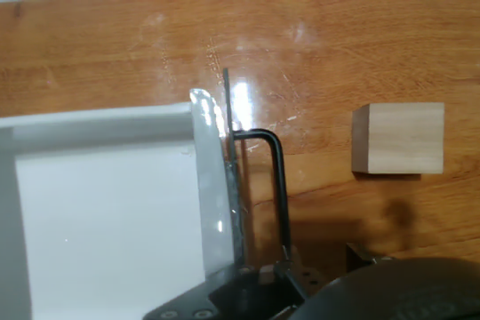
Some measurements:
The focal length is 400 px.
Determine whether the wooden cube @ 396,128 is narrower than 6 centimetres.
Nope
depth of the wooden cube @ 396,128
Use cm. Digits only.
32.8
